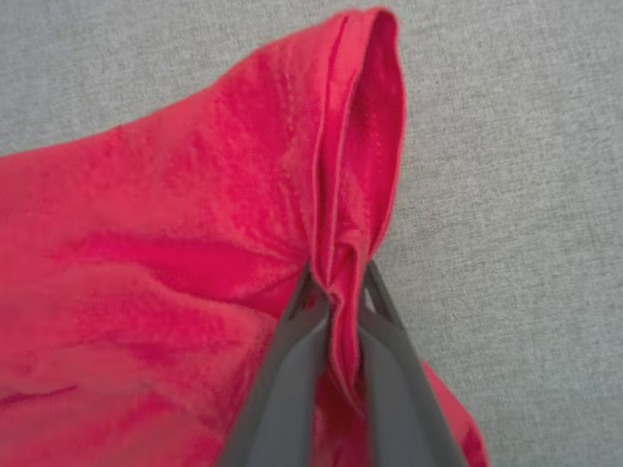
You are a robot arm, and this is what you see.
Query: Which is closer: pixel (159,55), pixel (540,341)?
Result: Pixel (540,341) is in front.
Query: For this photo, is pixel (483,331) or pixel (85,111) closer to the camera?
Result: Pretty sure it's pixel (483,331).
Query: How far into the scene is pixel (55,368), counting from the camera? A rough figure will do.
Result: Roughly 14 centimeters from the viewpoint.
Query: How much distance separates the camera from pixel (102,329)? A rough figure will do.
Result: Roughly 14 centimeters from the viewpoint.
